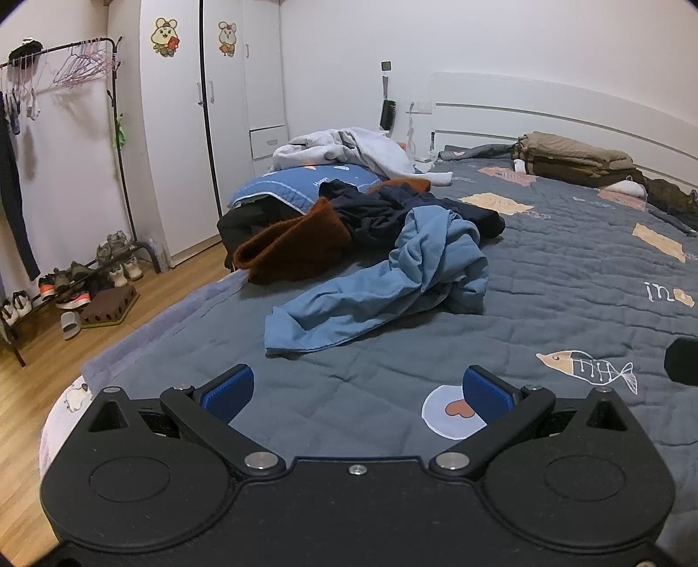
Input: Is it the wardrobe at 218,122 or the grey-white garment at 349,148 that's farther from the camera?
Output: the wardrobe
Input: Is it the spot at pixel 450,141 or the grey quilted bed at 567,279 that's farther from the camera?
Output: the spot at pixel 450,141
Input: Is it the blue pillow at 306,188 or the spot at pixel 220,63 that's farther from the camera?
Output: the spot at pixel 220,63
Input: Is it the brown garment at 297,249 or the crumpled light-blue garment at 384,288 that's farther from the camera?
Output: the brown garment
Input: Is it the clothes rack at 122,161 or the spot at pixel 497,446 that's farther from the camera?
Output: the clothes rack at 122,161
Input: Is it the spot at pixel 528,226 or the spot at pixel 118,113 that's farther from the camera?
Output: the spot at pixel 118,113
Input: In this image, is the spot at pixel 577,327 over 30 cm away from the camera? True or false?
Output: true
Input: Checking: how far is the spot at pixel 497,370 from my camera right now?
Output: 31.2 cm
